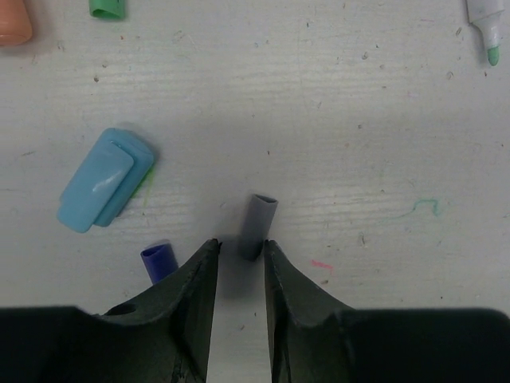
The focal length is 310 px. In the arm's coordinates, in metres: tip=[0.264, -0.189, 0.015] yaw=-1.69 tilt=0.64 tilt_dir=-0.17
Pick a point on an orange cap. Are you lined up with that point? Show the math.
Orange cap: pixel (17, 25)
Spot straight below the gripper: (242, 242)
Gap right in the image ~ -0.084 m
Gap up in the image ~ 0.091 m
Image right, in the arm's axes = (cos(yaw), sin(yaw)) = (cos(-1.69), sin(-1.69)) = (-0.119, -0.993)
Image up, in the arm's axes = (-sin(yaw), cos(yaw)) = (0.993, -0.119)
Move = gap right * image right + gap up * image up = -0.084 * (-0.119, -0.993) + 0.091 * (0.993, -0.119) = (0.100, 0.073) m
Target = tip + move = (0.264, -0.189) + (0.100, 0.073) = (0.364, -0.116) m
Length of the move = sqrt(0.100**2 + 0.073**2) = 0.124 m
Lined up (within 0.02 m)? 0.124 >= 0.02, so no
